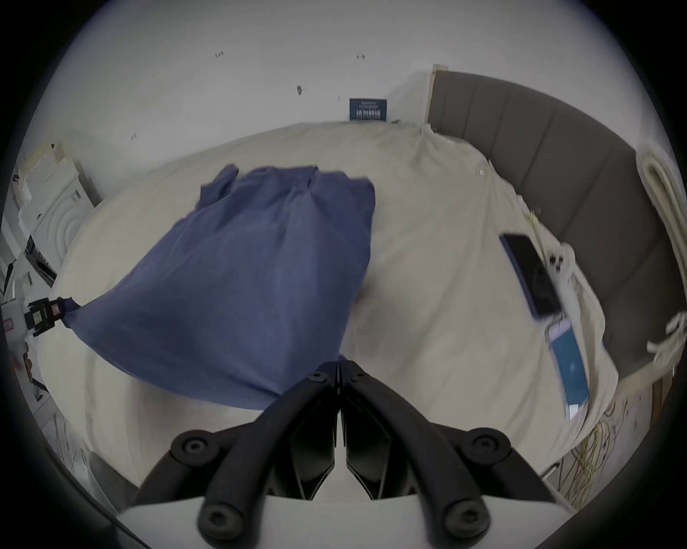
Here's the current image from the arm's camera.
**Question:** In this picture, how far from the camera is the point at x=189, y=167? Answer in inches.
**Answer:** 21.3 in

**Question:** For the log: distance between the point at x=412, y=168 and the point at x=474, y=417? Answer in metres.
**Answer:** 0.465 m

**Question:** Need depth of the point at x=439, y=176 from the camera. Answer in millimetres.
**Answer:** 385 mm

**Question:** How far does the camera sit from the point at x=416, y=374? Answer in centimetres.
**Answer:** 18.3 cm

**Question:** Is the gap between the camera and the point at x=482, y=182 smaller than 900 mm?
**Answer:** yes

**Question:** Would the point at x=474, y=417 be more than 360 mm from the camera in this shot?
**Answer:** no

